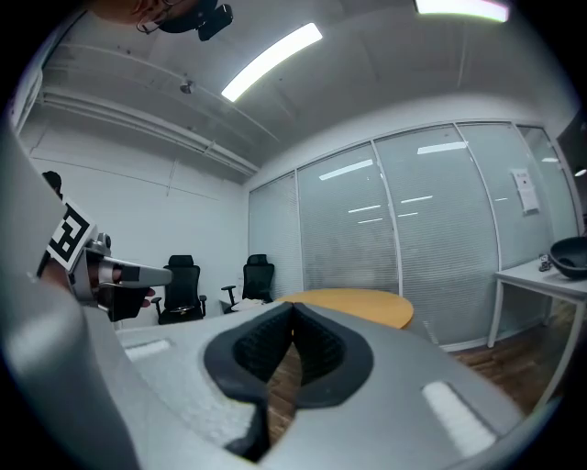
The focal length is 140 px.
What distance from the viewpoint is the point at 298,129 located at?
6.771 ft

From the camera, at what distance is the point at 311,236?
68.50 inches

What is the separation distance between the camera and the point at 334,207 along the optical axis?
1602 millimetres

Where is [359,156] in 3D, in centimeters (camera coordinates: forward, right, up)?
(146.5, 78.5, 93.6)

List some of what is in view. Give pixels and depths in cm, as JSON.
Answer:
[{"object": "table", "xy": [367, 303], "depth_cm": 84.6}]

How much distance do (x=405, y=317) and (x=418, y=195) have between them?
1.171m

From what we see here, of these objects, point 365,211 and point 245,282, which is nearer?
point 365,211

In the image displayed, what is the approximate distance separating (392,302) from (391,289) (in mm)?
477

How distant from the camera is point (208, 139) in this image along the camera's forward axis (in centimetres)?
210.0

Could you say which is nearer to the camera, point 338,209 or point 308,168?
point 338,209

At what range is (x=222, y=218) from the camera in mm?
2296

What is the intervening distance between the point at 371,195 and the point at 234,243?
2255mm

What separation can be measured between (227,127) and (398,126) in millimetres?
2662

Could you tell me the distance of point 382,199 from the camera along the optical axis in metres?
1.290

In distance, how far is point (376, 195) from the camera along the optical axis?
4.369 ft

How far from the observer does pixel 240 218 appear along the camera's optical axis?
2.587 metres

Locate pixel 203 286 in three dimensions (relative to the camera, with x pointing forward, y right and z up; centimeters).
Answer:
(183.9, -142.3, -82.2)

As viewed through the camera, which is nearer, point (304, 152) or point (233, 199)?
point (304, 152)
